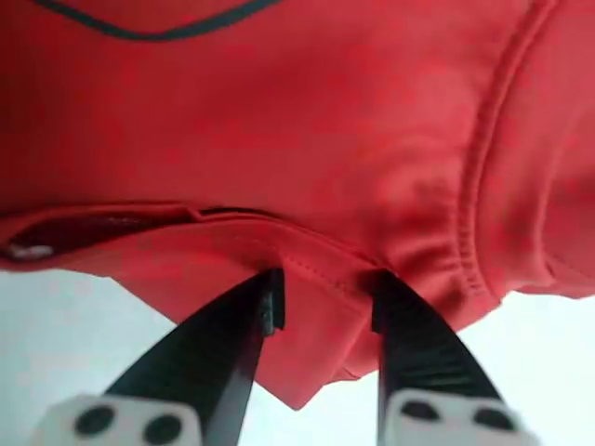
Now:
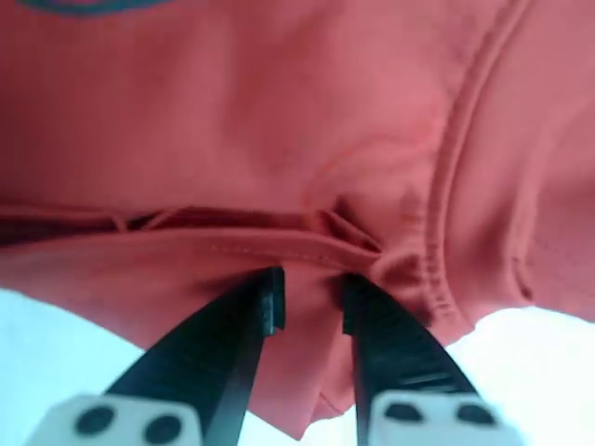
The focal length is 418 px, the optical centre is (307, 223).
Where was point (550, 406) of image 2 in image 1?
[553, 373]
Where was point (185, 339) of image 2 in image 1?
on the gripper
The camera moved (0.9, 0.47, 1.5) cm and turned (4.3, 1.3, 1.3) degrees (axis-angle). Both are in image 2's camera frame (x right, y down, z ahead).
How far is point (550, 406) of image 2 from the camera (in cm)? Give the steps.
In image 1: (553, 373)
Lens distortion: small
With the camera's turn undone = (553, 373) rotated by (-4.3, -1.3, -1.3) degrees = (551, 401)
Parallax in y = 401 - 406 = -5 px, too small to triangulate
Estimated depth ≈ 14.4 cm
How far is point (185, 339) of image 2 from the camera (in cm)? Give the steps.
In image 1: it moves with the camera, so can't triangulate
Estimated depth ≈ 9.8 cm
